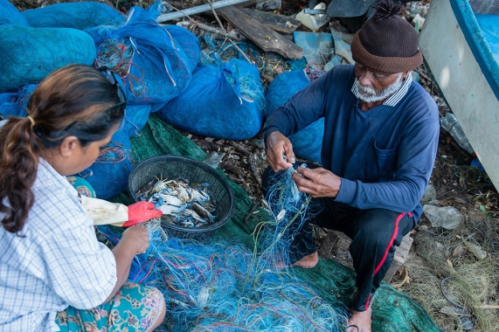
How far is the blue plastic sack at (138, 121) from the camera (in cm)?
396.3
